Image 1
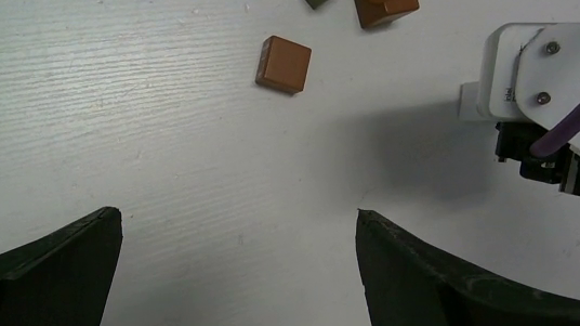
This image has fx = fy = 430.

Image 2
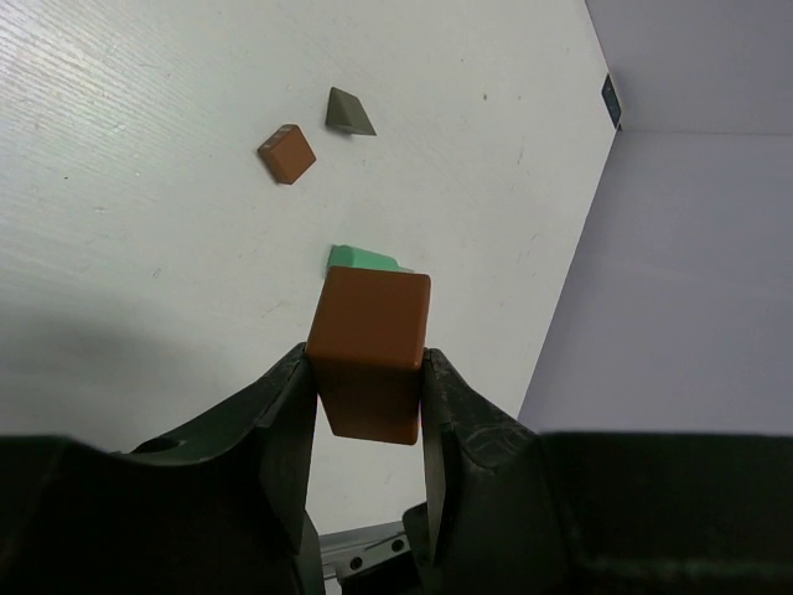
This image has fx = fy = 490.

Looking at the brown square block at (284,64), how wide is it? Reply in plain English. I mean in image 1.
Around 1.3 inches across.

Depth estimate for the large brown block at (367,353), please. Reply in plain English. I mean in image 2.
Around 4.9 inches.

